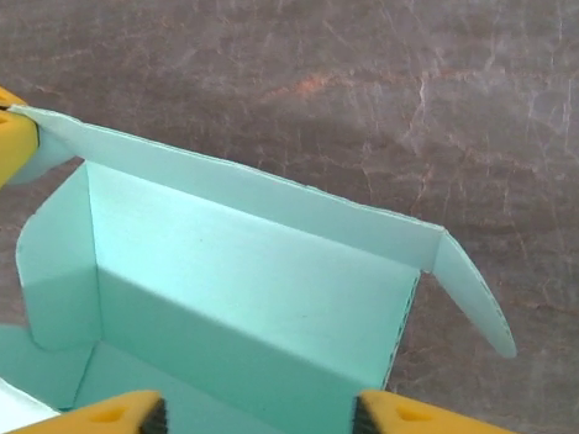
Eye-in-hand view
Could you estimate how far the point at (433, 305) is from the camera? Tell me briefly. Approximately 22.6 cm.
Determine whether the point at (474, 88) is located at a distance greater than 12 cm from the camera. Yes
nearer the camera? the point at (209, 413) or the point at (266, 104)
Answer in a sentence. The point at (209, 413) is nearer.
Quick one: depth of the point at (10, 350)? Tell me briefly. 18.4 cm.
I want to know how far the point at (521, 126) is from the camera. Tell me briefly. Looks like 25.0 cm.
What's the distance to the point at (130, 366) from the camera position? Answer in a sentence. Its depth is about 22.9 cm.
